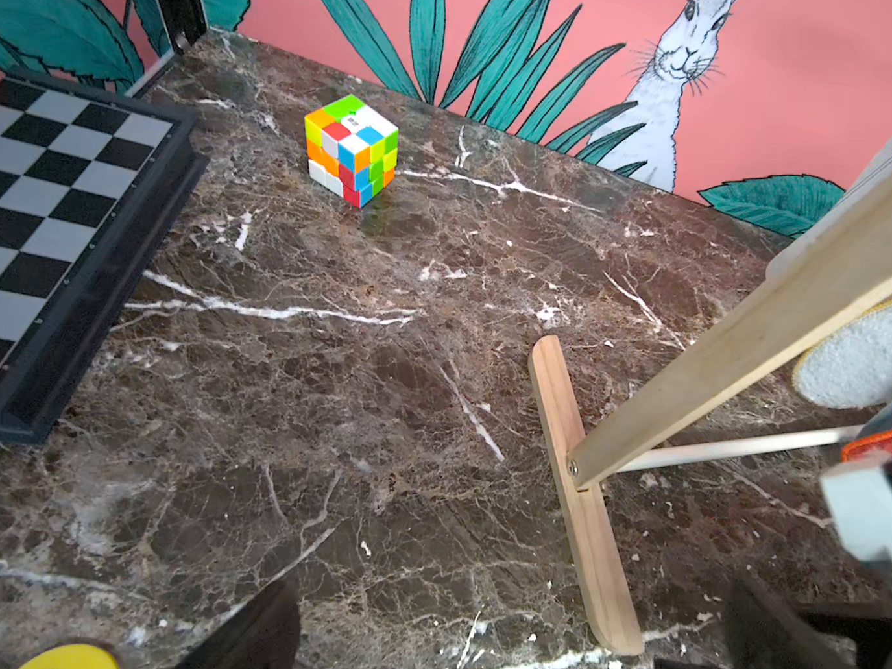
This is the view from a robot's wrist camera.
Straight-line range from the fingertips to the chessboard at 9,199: 38.6 cm.
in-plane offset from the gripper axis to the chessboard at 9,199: Left by 31.2 cm, up by 4.6 cm.
